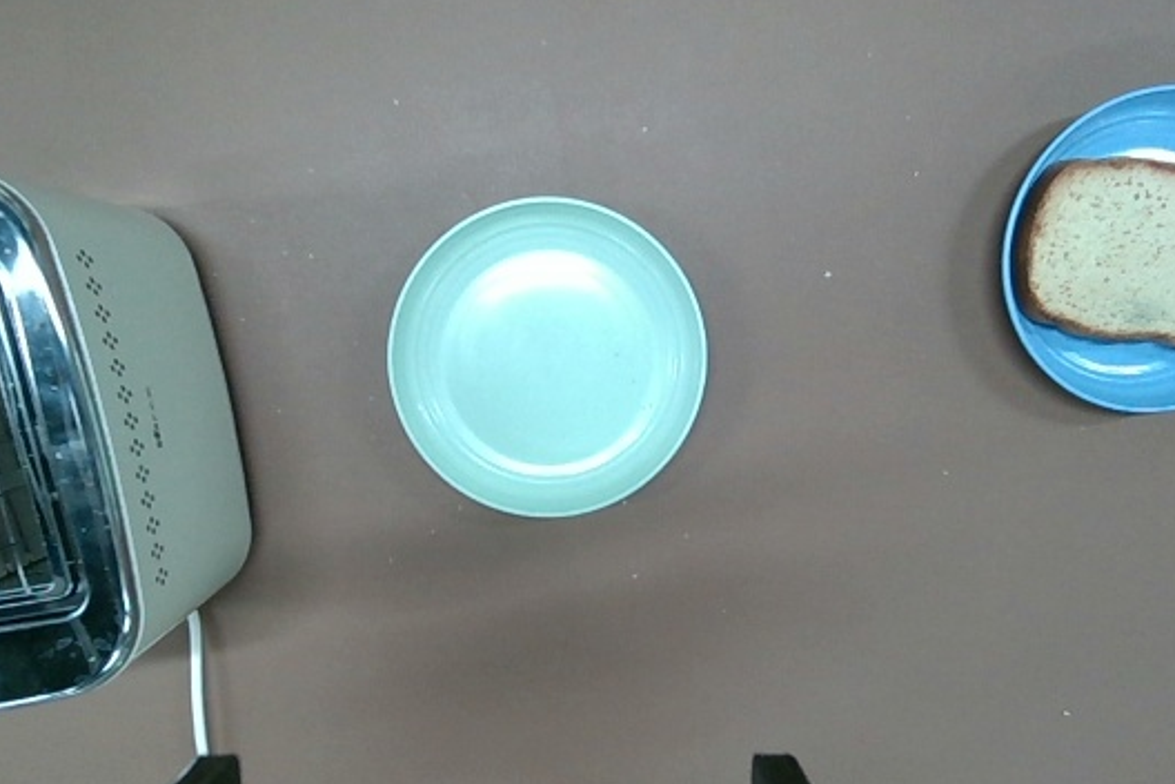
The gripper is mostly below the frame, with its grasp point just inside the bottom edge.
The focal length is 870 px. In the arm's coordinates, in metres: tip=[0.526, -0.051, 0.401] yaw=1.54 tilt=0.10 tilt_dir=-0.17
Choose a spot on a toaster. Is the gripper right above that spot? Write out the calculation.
Toaster: at (30, 319)
Where the gripper would land: (546, 427)
Error right in the image ≈ -0.224 m
Error up in the image ≈ 0.081 m
Image right, in the arm's axes = (cos(yaw), sin(yaw)) = (cos(1.54), sin(1.54)) = (0.031, 1.000)
Image up, in the arm's axes = (-sin(yaw), cos(yaw)) = (-1.000, 0.031)
Move = error right × image right + error up × image up = -0.224 × (0.031, 1.000) + 0.081 × (-1.000, 0.031) = (-0.088, -0.221) m
Goal = tip + move = (0.526, -0.051) + (-0.088, -0.221) = (0.438, -0.272) m
Distance to move = √((-0.088)² + (-0.221)²) = 0.238 m
Lined up (within 0.02 m)? 0.238 ≥ 0.02, so no
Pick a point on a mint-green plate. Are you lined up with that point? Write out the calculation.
Mint-green plate: at (544, 330)
Where the gripper would land: (546, 427)
Error right in the image ≈ -0.001 m
Error up in the image ≈ 0.063 m
Image right, in the arm's axes = (cos(yaw), sin(yaw)) = (cos(1.54), sin(1.54)) = (0.031, 1.000)
Image up, in the arm's axes = (-sin(yaw), cos(yaw)) = (-1.000, 0.031)
Move = error right × image right + error up × image up = -0.001 × (0.031, 1.000) + 0.063 × (-1.000, 0.031) = (-0.063, 0.001) m
Goal = tip + move = (0.526, -0.051) + (-0.063, 0.001) = (0.463, -0.050) m
Distance to move = √((-0.063)² + 0.001²) = 0.063 m
Lined up (within 0.02 m)? 0.063 ≥ 0.02, so no
